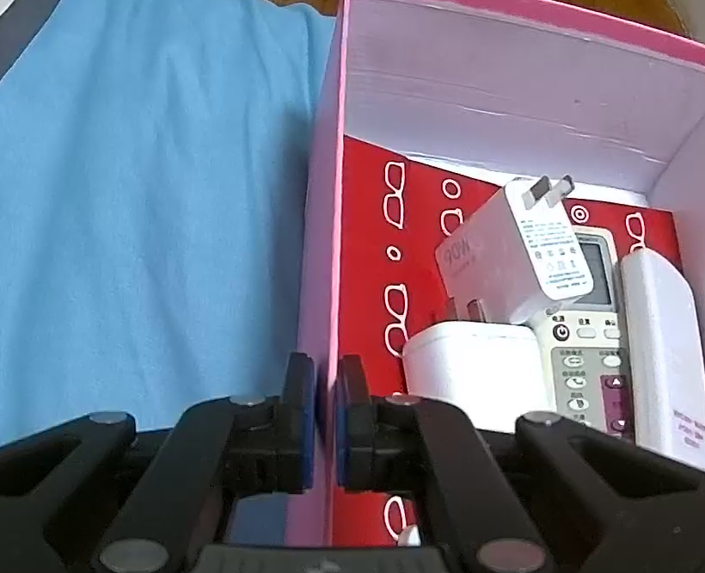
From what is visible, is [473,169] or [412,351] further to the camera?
[473,169]

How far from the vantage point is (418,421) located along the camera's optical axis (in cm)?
9.9

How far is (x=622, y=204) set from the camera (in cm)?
31.5

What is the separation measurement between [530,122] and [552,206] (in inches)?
2.90

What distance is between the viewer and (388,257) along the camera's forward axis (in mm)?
265

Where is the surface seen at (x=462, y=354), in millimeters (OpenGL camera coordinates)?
(38, -24, -224)

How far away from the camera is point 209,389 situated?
0.247 meters

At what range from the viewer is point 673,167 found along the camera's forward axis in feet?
1.036

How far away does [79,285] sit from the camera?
0.253 metres

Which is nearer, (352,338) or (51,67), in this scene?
(352,338)

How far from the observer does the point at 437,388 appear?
0.220 m

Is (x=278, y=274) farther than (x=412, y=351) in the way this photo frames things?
Yes

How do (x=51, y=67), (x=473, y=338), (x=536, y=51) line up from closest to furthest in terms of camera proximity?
1. (x=473, y=338)
2. (x=536, y=51)
3. (x=51, y=67)

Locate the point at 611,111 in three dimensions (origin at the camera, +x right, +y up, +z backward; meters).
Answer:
(0.126, 0.082, -0.285)

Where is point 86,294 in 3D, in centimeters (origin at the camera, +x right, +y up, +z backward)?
(-11.0, -0.5, -25.1)

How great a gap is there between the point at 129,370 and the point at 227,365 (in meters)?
0.039

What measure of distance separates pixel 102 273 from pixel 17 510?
0.207 meters

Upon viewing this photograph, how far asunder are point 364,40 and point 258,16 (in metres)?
0.132

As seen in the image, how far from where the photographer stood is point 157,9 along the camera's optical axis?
0.343 metres

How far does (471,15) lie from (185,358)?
181 millimetres

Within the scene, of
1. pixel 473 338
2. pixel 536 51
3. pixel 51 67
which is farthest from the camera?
pixel 51 67

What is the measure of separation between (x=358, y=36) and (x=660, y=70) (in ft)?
0.465

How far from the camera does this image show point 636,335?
10.28 inches
